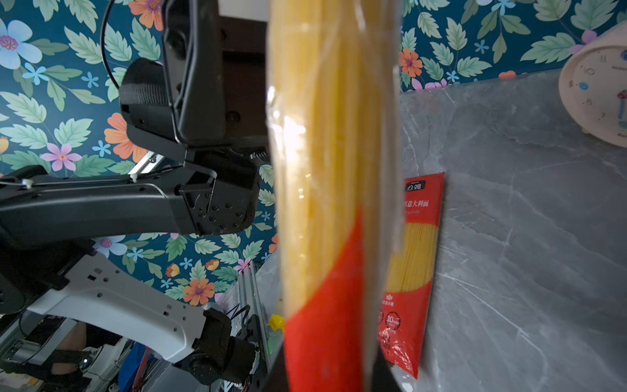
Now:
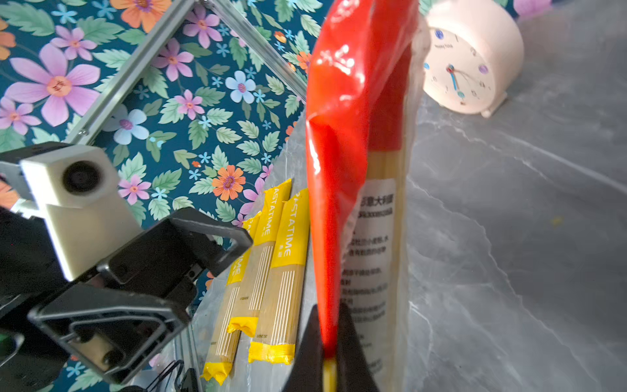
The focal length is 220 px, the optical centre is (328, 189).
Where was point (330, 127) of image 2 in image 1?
moved
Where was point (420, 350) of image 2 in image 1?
[529, 378]
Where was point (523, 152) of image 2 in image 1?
out of view
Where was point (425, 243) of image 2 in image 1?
[546, 274]
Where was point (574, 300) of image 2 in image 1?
out of view
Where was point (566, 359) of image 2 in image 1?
out of view
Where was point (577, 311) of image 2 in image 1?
out of view
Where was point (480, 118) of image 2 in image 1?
out of view
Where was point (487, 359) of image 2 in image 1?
out of view
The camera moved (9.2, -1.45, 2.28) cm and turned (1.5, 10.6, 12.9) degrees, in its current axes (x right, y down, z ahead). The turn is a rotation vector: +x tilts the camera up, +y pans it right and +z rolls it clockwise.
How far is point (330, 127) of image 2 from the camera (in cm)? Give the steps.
Match in image 1: it moved, so can't triangulate
Depth by eye ≈ 6.3 cm
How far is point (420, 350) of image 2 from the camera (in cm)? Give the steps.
Match in image 1: (529, 378)
Lens distortion: small, but non-square pixels can throw off triangulation
Depth by eye ≈ 21.2 cm
